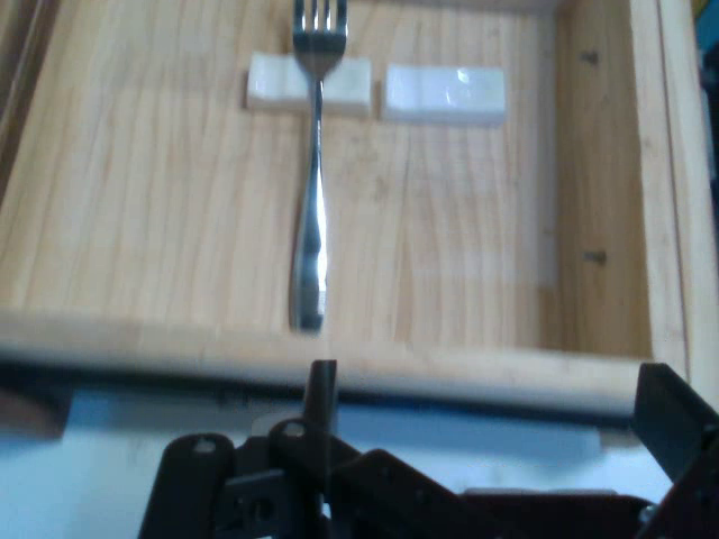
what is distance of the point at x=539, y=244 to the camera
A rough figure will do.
around 0.40m
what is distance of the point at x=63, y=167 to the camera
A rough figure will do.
around 0.39m
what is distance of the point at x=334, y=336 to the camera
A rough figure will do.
around 0.37m
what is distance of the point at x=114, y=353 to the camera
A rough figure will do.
around 0.29m
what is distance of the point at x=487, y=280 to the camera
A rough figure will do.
around 0.39m
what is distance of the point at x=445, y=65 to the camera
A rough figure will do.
around 0.44m
